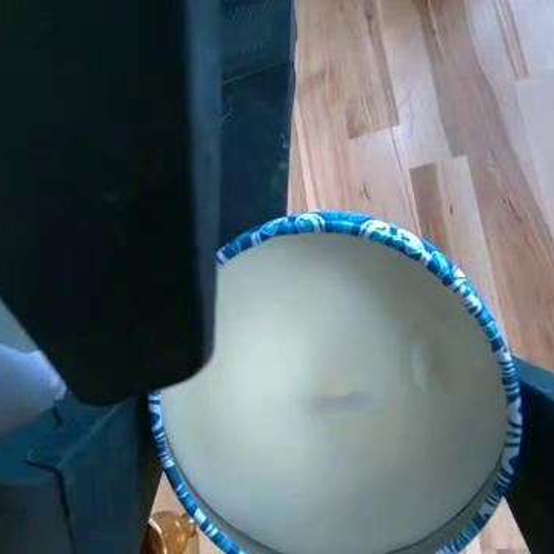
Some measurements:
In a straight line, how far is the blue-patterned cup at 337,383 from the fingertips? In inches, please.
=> About 0.4 in.
